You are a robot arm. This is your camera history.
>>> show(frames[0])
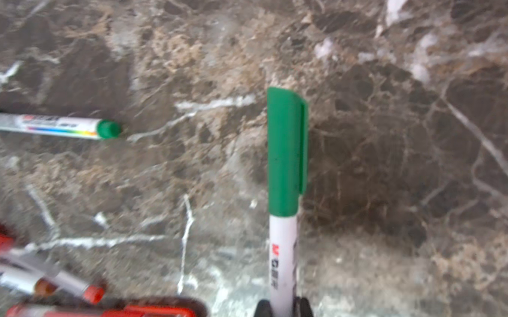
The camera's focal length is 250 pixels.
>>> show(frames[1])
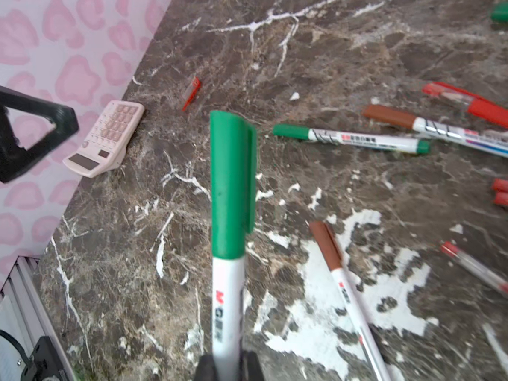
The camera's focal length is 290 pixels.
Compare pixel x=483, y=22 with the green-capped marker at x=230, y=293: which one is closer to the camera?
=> Comparing pixel x=483, y=22 with the green-capped marker at x=230, y=293, the nearer to the camera is the green-capped marker at x=230, y=293.
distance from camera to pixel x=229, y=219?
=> Pixel x=229, y=219 lies at roughly 9cm from the camera.
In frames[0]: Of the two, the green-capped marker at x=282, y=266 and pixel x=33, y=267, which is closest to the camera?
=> Of the green-capped marker at x=282, y=266 and pixel x=33, y=267, the lower depth value goes to the green-capped marker at x=282, y=266.
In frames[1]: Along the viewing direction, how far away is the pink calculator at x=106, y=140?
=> The pink calculator at x=106, y=140 sits 46cm from the camera.
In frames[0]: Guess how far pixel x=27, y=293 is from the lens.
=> The range from the camera to pixel x=27, y=293 is 20cm.
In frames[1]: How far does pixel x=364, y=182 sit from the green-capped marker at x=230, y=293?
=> In the real scene, the green-capped marker at x=230, y=293 and pixel x=364, y=182 are separated by 20cm, point to point.
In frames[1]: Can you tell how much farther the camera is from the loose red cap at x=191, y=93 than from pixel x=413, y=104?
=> Behind pixel x=413, y=104, at a greater camera distance, sits the loose red cap at x=191, y=93, by 16cm.
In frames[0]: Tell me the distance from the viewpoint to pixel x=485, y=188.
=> Seen from the camera, pixel x=485, y=188 lies at a depth of 10cm.
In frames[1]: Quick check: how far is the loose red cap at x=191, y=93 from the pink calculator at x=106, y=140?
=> Measured point to point, the loose red cap at x=191, y=93 and the pink calculator at x=106, y=140 are 17cm apart.
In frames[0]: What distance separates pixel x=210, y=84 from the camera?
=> The depth of pixel x=210, y=84 is 14cm.
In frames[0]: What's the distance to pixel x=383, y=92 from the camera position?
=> Pixel x=383, y=92 has a depth from the camera of 11cm.
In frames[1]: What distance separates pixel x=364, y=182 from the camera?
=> Relative to the camera, pixel x=364, y=182 sits at a depth of 26cm.
